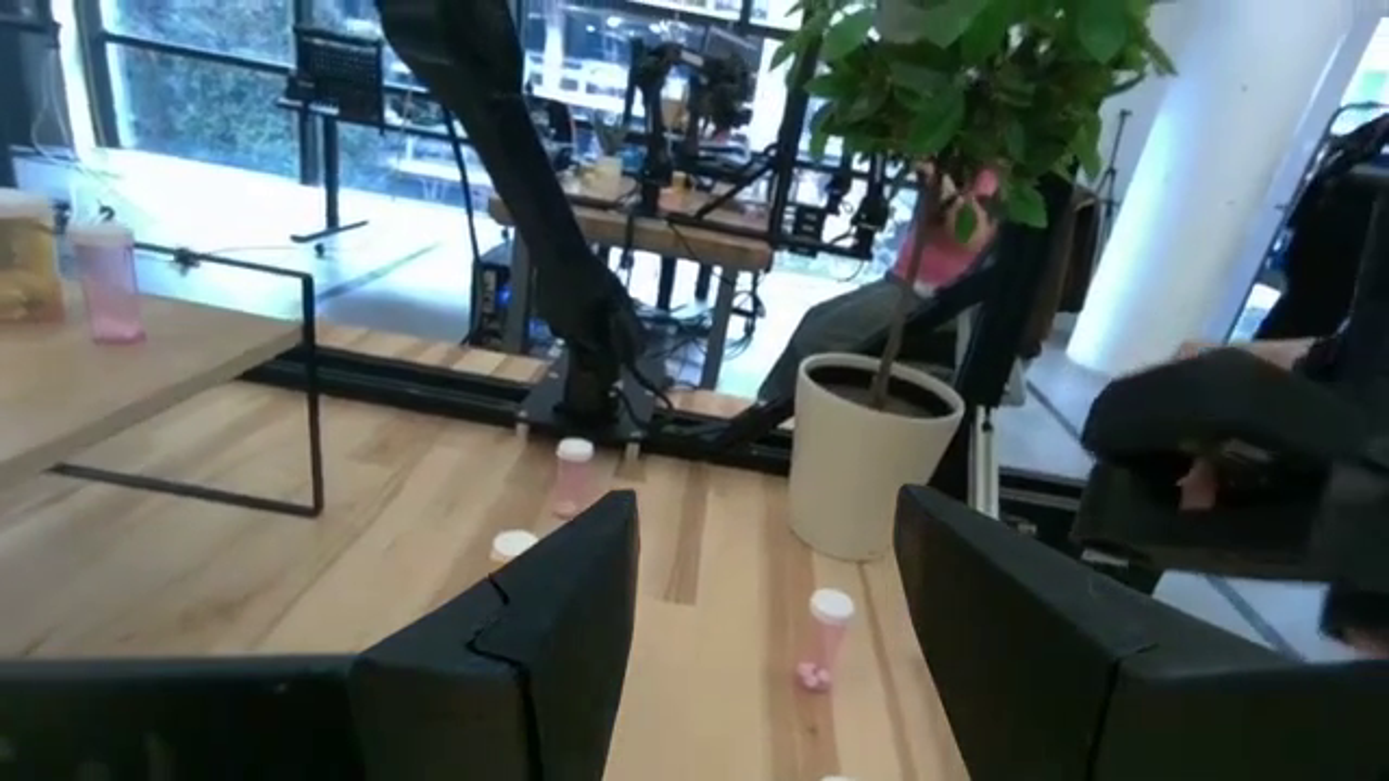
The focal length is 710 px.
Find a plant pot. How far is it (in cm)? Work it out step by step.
Location: (864, 452)
Edges: (793, 446), (931, 473)
Apparent size = √((931 − 793)² + (473 − 446)²) = 141 px
Physical size ≈ 11.0 cm
Distance from the camera = focal length × physical size ÷ apparent size = 710 × 11.0 ÷ 141 = 55.4 cm
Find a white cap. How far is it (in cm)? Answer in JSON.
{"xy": [832, 604], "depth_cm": 41.9}
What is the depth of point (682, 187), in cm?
230.4
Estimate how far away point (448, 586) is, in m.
0.47
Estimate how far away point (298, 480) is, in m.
0.55
